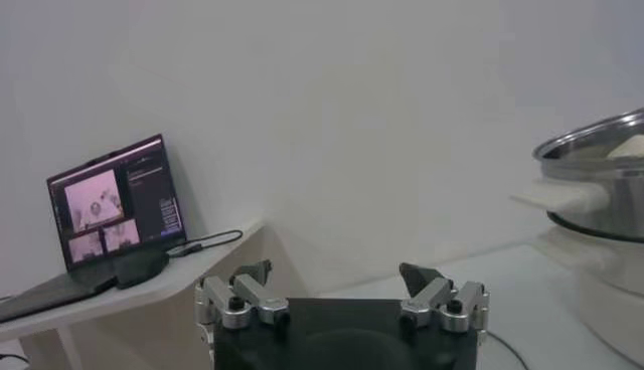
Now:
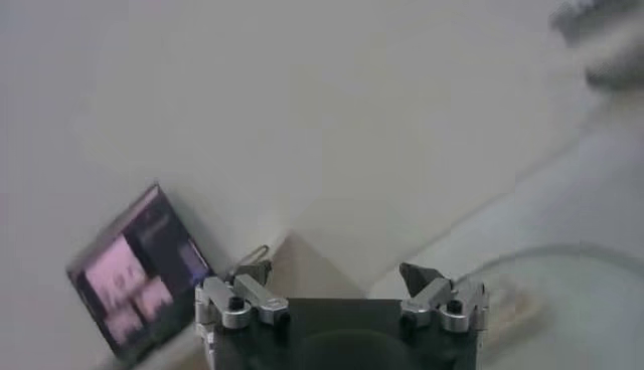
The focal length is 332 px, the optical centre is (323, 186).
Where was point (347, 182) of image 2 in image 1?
[331, 198]
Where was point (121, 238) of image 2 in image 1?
[110, 171]
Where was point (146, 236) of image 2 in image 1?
[134, 178]
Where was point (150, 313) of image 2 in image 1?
[114, 245]
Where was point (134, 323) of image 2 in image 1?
[95, 248]
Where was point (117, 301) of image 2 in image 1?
[87, 224]
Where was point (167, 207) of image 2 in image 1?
[163, 158]
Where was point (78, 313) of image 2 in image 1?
[45, 222]
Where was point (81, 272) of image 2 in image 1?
[61, 187]
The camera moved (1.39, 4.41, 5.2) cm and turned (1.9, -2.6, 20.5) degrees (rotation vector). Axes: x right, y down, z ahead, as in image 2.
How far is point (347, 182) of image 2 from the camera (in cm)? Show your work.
Match in image 1: (331, 198)
Lens distortion: small
Corrected for the turn = (331, 198) rotated by (-1.9, 2.6, -20.5) degrees = (351, 203)
Parallax in y = 203 − 182 = 21 px
Pixels from centre = 203 − 186 = 17 px
Depth = (focal length × move down − pixels from centre × move ahead) / parallax = (332 × 4.41 − 17 × 5.2) / 21 = (1464.12 − 88.4) / 21 = 1375.72 / 21 = 65.5 cm
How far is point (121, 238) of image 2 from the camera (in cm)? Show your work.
Match in image 1: (110, 171)
Lens distortion: small
Corrected for the turn = (110, 171) rotated by (-1.9, 2.6, -20.5) degrees = (140, 253)
Parallax in x = 140 − 121 = 19 px
Pixels from centre = 140 − 323 = -183 px
Depth = (focal length × move right − pixels from centre × move ahead) / parallax = (332 × 1.39 − (-183) × 5.2) / 19 = (461.48 − (-951.6)) / 19 = 1413.08 / 19 = 74.4 cm
